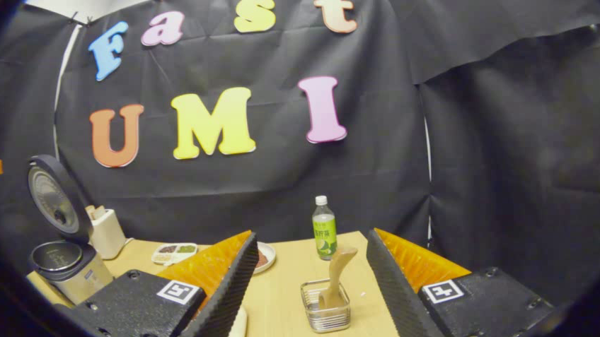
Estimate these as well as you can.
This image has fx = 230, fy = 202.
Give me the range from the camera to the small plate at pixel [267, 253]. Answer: 66.6 centimeters
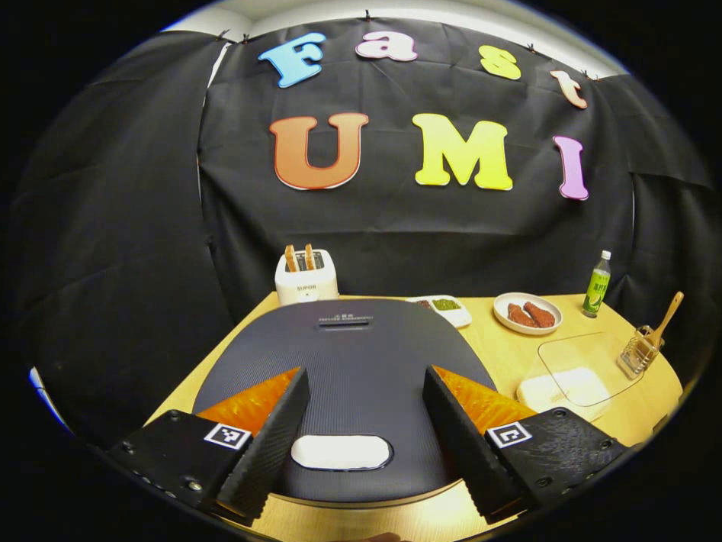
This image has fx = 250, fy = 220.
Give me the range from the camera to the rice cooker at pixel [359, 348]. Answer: 18.6 centimeters
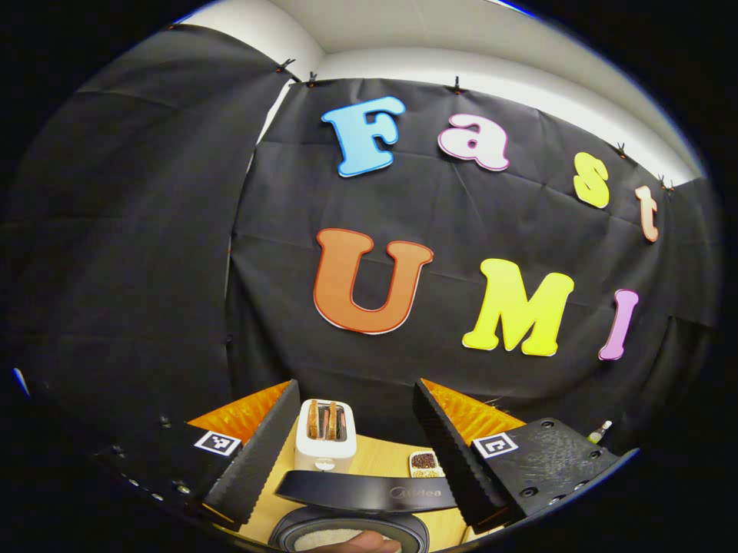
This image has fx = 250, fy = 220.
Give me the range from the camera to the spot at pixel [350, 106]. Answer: 63.0 centimeters
